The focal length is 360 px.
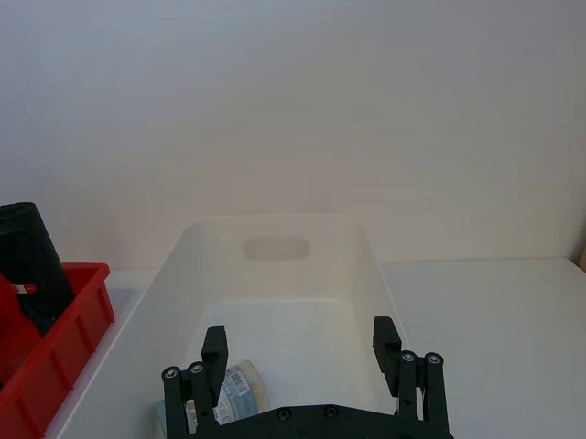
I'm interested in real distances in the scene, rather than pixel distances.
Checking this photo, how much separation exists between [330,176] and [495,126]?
20.8 cm

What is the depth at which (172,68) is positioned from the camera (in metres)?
0.408

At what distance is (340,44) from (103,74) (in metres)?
0.271

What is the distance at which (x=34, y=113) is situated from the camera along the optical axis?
0.431 metres

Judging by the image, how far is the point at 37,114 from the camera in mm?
432

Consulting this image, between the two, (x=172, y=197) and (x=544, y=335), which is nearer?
(x=544, y=335)

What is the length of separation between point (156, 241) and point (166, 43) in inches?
10.32

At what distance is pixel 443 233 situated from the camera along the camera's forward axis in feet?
1.659

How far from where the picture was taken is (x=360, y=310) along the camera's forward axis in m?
0.368

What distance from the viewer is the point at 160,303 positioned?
318 millimetres

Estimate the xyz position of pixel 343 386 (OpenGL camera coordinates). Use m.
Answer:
(0.048, -0.154, -0.332)

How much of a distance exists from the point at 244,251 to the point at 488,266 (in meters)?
0.342

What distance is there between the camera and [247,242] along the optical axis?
1.379ft

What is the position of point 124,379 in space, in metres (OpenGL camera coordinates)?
(-0.116, -0.111, -0.248)

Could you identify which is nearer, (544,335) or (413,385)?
(413,385)

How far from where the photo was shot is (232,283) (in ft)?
1.447

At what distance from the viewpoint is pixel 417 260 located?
526 millimetres

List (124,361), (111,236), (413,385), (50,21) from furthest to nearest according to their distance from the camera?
(111,236) → (50,21) → (124,361) → (413,385)

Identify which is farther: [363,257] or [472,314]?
[472,314]

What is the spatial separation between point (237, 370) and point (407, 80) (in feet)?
1.175

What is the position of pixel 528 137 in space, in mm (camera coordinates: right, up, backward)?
(293, 102, -442)

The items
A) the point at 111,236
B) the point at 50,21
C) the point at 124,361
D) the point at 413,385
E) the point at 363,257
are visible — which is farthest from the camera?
the point at 111,236

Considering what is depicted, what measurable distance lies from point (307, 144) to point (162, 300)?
24.9cm
